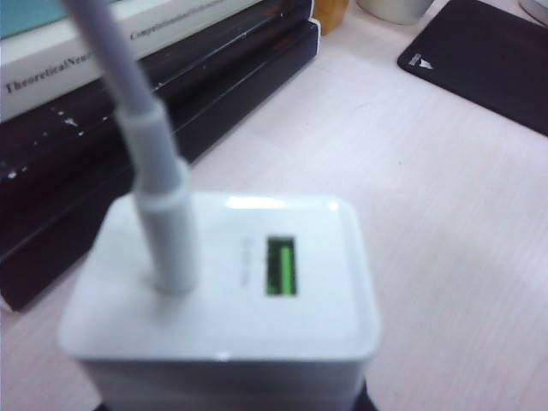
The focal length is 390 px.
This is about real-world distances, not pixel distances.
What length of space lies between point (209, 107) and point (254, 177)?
0.147 feet

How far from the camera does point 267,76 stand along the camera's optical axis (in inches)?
10.13

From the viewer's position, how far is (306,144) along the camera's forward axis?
9.65 inches

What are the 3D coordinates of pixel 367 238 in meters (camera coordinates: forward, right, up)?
(0.205, 0.046, -0.017)

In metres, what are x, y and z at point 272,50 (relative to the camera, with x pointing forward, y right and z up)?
(0.259, -0.006, 0.103)

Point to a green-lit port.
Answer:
[282,266]

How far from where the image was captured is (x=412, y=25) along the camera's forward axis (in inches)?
16.17

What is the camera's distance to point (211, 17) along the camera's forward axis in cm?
22.0

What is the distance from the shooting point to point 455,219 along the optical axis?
0.228 meters

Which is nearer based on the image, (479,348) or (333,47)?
(479,348)

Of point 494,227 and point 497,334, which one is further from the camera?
point 494,227

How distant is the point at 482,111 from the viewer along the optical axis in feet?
1.038

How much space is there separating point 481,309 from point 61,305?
0.188 meters

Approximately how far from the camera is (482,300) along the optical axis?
19.4 cm

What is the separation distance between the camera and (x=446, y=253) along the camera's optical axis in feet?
0.689

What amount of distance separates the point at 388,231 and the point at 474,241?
0.052m

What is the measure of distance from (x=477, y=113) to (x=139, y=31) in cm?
25.9

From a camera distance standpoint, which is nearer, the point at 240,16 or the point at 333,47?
the point at 240,16
